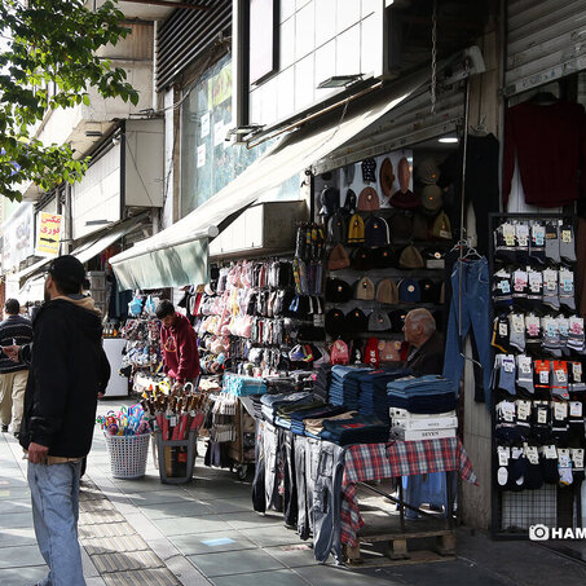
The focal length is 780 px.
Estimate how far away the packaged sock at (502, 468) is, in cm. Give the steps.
Edges: (503, 446), (502, 487)
True span: about 31.7 cm
Span in pixels = sqrt((503 - 502)^2 + (487 - 446)^2) = 41 px
Distance = focal length * true span / span in pixels = 780 * 31.7 / 41 = 603.1 cm
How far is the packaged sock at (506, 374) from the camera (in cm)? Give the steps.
Edges: (506, 354), (507, 394)
True span: about 31.0 cm
Span in pixels = sqrt((507 - 506)^2 + (394 - 354)^2) = 40 px
Distance = focal length * true span / span in pixels = 780 * 31.0 / 40 = 604.5 cm
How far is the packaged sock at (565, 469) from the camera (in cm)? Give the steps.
Edges: (563, 448), (565, 485)
True span: about 29.1 cm
Span in pixels = sqrt((565 - 563)^2 + (485 - 448)^2) = 37 px
Distance = focal length * true span / span in pixels = 780 * 29.1 / 37 = 613.5 cm
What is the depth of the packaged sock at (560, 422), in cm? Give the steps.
Edges: (559, 401), (560, 439)
True span: about 30.2 cm
Span in pixels = sqrt((560 - 559)^2 + (439 - 401)^2) = 38 px
Distance = focal length * true span / span in pixels = 780 * 30.2 / 38 = 619.9 cm
